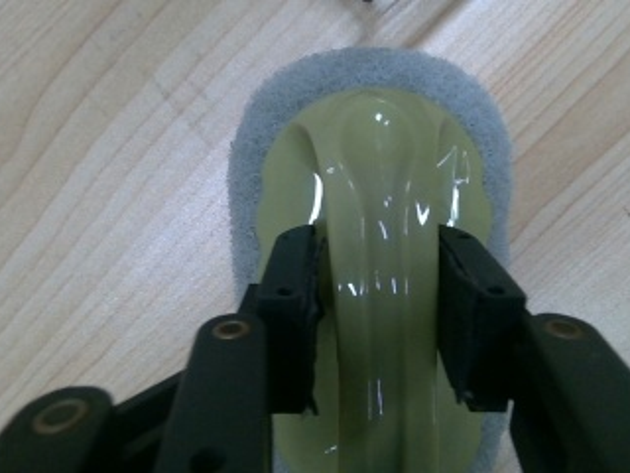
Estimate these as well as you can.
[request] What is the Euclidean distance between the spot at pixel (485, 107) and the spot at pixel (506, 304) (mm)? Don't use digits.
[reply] Eighty-five millimetres
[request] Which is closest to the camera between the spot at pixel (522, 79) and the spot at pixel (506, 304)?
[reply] The spot at pixel (506, 304)
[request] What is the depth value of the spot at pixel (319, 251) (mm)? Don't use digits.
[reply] Ninety-three millimetres
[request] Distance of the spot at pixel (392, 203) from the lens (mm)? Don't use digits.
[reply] Eighty-four millimetres
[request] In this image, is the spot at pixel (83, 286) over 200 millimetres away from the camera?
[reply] Nope
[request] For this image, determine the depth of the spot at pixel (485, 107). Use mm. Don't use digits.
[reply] One hundred thirty-five millimetres
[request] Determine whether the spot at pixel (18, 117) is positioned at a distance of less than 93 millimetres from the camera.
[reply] Nope
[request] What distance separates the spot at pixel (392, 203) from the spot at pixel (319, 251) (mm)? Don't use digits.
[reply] Twenty millimetres
